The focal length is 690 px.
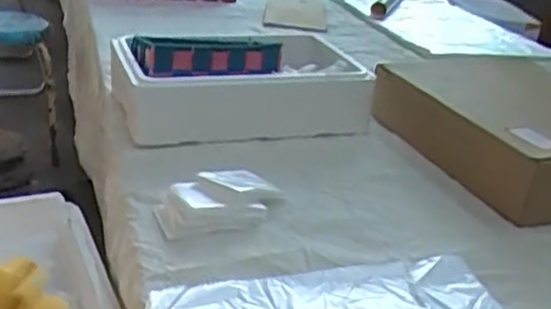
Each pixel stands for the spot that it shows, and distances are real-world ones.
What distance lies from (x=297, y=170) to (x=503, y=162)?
232 mm

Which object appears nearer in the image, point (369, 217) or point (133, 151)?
point (369, 217)

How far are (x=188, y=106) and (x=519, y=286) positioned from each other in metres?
0.411

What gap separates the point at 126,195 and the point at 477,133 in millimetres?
395

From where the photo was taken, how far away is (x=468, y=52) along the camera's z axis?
4.308ft

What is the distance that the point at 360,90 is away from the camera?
0.878m

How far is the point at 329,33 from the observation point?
53.10 inches

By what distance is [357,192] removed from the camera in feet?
2.536

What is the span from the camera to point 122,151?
0.836 meters

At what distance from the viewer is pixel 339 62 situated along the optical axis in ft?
2.853

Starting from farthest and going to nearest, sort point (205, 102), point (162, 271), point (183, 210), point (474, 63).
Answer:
1. point (474, 63)
2. point (205, 102)
3. point (183, 210)
4. point (162, 271)

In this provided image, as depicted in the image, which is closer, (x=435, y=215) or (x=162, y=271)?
(x=162, y=271)

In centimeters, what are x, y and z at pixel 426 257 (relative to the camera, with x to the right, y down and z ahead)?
(14.2, 9.7, 65.3)

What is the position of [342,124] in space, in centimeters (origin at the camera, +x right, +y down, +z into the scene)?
(8.6, -3.9, 89.4)

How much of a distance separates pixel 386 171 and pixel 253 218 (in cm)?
21.0

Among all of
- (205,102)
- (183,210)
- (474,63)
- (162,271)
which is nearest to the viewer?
(162,271)

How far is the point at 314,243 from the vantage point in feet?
2.277

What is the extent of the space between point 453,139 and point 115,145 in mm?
412

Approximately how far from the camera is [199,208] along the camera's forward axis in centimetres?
67.4

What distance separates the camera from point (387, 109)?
2.886 feet

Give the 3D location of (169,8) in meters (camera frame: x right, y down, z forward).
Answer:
(-0.216, -0.299, 1.397)

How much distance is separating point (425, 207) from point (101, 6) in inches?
36.42

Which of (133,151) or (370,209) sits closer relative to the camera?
(370,209)
